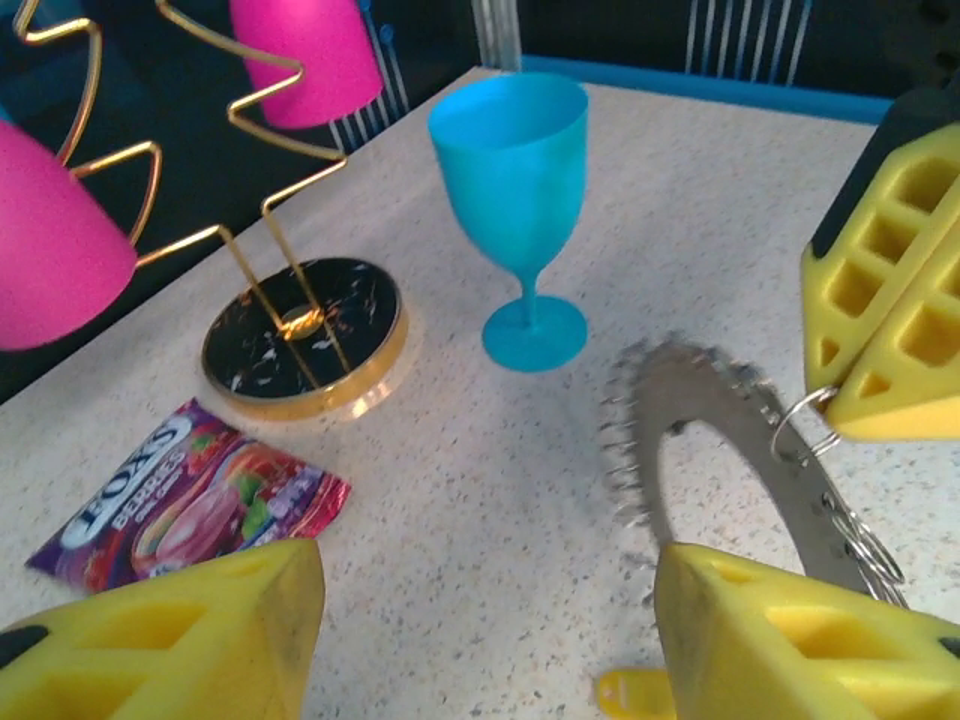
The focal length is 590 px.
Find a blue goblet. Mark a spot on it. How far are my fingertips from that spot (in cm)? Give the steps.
Where the fingertips would meet: pixel (487, 573), depth ≈ 9.3 cm
Blue goblet: pixel (518, 210), depth ≈ 29.8 cm
Ahead = object depth - fingertip depth = 29.8 - 9.3 = 20.5 cm
Right of the fingertips ≈ 1.8 cm
Down from the fingertips ≈ -11.0 cm
Total distance = √(ahead² + right² + down²) = √(20.5² + 1.8² + (-11.0)²) = 23.3 cm
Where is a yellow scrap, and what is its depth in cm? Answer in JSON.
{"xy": [630, 695], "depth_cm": 25.9}
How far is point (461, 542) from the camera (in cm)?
32.2
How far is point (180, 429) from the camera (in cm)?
37.2
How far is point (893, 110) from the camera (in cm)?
12.1
